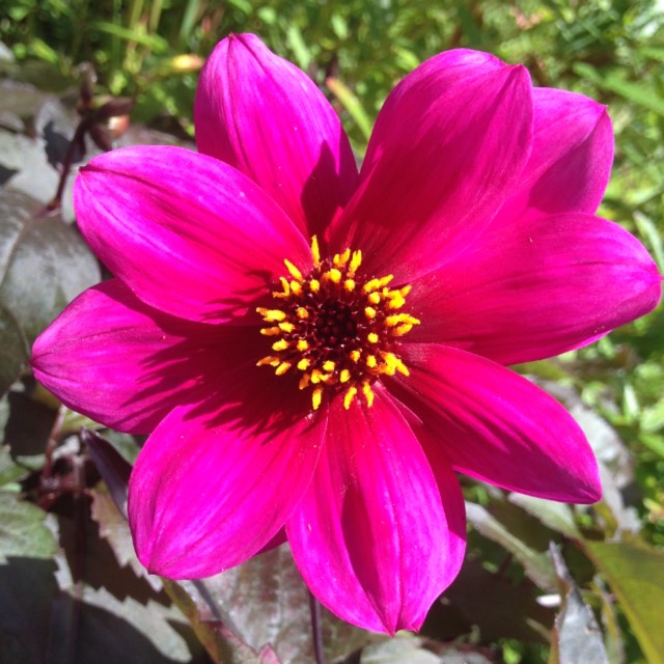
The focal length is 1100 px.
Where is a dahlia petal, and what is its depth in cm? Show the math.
Pixel: (536, 288)
Opposite edges: (416, 313), (653, 264)
Span in pixels = sqrt((653 - 416)^2 + (313 - 264)^2) = 242 px
Physical span: about 3.7 cm
Distance = focal length * physical span / span in pixels = 1100 * 3.7 / 242 = 16.8 cm
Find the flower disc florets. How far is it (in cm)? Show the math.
Pixel: (336, 326)
Opposite edges: (280, 278), (407, 374)
Span in pixels = sqrt((407 - 280)^2 + (374 - 278)^2) = 159 px
Physical span: about 2.6 cm
Distance = focal length * physical span / span in pixels = 1100 * 2.6 / 159 = 18.0 cm
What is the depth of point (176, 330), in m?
0.172
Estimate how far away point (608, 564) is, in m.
0.213
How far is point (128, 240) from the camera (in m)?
0.164
